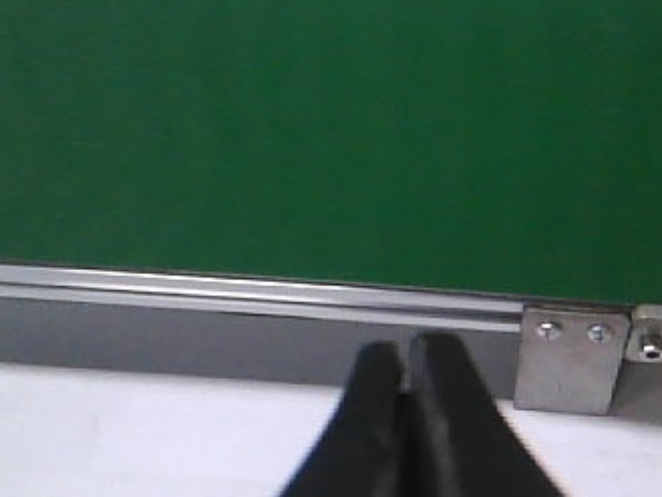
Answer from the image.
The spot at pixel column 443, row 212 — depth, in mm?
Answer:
Approx. 327 millimetres.
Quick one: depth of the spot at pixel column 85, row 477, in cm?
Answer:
Approx. 36.4 centimetres.
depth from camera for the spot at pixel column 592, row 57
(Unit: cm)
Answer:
Approx. 35.9 centimetres.
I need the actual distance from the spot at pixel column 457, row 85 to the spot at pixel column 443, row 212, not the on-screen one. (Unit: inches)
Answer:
Approx. 2.2 inches.
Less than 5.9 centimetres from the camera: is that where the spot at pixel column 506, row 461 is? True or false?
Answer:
False.
